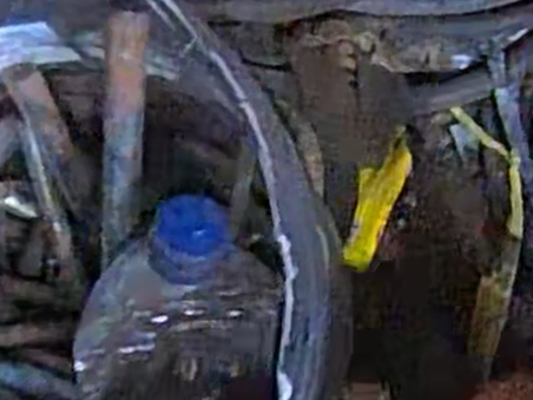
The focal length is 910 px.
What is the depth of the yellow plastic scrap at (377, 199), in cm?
57.3
